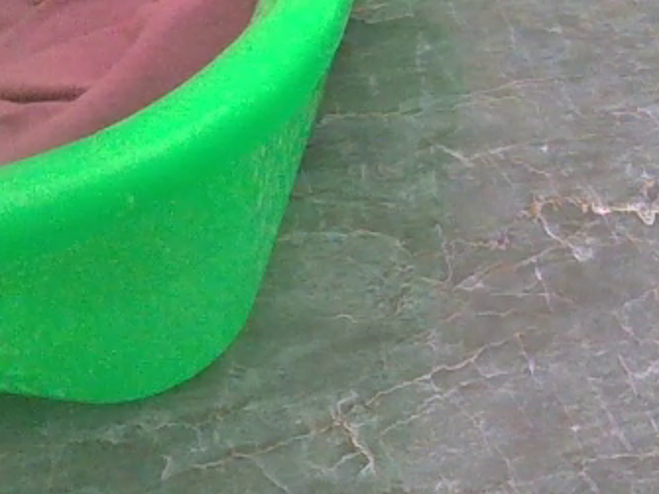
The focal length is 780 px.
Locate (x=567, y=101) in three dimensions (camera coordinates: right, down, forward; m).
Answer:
(0.080, -0.049, 0.261)

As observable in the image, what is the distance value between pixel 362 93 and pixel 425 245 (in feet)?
0.25

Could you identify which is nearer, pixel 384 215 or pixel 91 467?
pixel 91 467

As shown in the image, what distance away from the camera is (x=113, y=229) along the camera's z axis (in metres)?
0.11

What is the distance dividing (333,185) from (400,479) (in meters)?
0.10

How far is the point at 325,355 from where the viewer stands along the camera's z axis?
0.20m

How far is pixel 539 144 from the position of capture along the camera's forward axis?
0.812 ft

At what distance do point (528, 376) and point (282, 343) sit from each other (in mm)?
65

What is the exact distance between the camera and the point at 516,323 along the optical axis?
20.0 centimetres

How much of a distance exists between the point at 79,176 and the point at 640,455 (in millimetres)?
134

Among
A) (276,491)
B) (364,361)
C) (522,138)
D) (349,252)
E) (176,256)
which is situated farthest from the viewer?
(522,138)

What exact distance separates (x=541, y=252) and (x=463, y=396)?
53mm

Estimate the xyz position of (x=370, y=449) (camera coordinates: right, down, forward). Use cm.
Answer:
(1.0, 4.8, 18.0)

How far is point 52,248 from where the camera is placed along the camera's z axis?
0.362 ft

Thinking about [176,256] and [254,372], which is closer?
[176,256]

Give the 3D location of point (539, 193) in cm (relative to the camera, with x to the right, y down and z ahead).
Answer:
(6.4, -1.6, 23.2)

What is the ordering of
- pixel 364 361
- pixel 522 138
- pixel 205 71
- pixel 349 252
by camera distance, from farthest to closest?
pixel 522 138 → pixel 349 252 → pixel 364 361 → pixel 205 71

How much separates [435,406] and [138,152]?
10.4 centimetres

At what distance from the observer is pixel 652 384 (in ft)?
0.60

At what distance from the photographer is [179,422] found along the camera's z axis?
192 millimetres

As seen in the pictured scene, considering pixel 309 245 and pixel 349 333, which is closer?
pixel 349 333

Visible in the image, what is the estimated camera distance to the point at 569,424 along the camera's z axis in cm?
17.8

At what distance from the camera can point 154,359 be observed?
17.7cm
